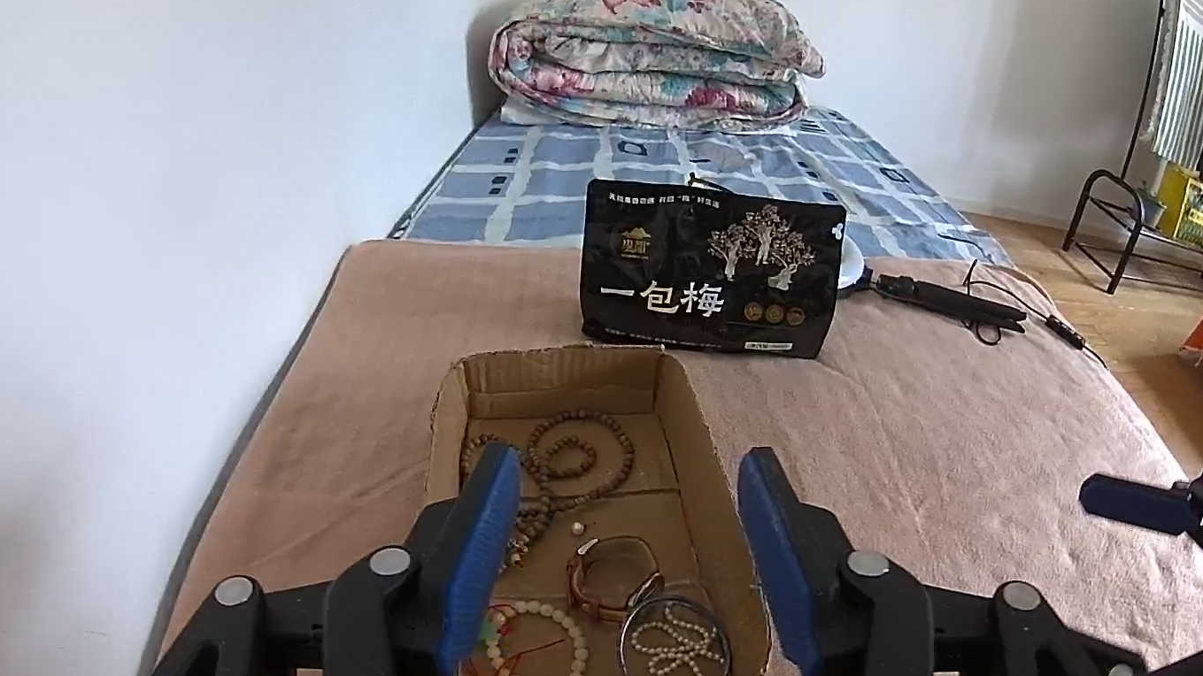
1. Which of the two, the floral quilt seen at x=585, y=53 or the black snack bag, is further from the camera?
floral quilt
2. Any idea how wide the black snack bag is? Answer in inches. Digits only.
5.8
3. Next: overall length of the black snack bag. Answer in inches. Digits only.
9.2
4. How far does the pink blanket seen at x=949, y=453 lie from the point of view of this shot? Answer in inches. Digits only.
16.0
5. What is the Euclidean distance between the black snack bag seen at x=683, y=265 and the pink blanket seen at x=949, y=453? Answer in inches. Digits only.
11.6
